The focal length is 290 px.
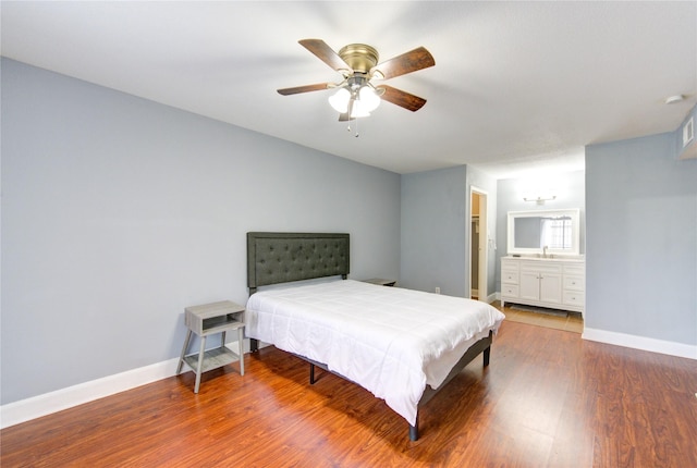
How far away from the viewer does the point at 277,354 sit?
3.20m

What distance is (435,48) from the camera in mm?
1770

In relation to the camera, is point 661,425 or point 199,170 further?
point 199,170

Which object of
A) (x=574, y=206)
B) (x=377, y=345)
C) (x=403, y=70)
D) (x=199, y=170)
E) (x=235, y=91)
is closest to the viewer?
(x=403, y=70)

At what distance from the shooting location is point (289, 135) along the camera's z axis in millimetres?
3367

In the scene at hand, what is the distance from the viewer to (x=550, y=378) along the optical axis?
2643 millimetres

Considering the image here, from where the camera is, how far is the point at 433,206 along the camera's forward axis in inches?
196

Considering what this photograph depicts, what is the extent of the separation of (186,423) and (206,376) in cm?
69

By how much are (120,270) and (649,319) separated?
5.35 metres

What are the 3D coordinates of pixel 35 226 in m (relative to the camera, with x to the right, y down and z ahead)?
(-2.16, -0.05, 2.02)

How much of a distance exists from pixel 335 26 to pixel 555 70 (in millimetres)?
1509

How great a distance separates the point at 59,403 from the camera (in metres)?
2.09

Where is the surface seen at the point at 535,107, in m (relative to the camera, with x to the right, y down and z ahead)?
(1.63, -1.11, 2.55)

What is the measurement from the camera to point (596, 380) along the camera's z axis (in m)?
2.61

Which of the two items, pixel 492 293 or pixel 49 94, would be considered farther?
pixel 492 293

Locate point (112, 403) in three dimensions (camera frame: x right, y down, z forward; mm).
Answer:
(-1775, 1275, 2205)

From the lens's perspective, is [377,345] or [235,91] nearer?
[377,345]

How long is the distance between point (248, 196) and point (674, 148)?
15.2 ft

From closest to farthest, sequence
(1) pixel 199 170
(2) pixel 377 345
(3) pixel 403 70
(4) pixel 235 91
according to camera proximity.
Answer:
(3) pixel 403 70 → (2) pixel 377 345 → (4) pixel 235 91 → (1) pixel 199 170

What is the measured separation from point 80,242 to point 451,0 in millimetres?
2874

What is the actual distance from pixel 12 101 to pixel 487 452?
3.76 meters

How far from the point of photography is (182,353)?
2.64 meters

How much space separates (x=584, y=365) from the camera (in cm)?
291
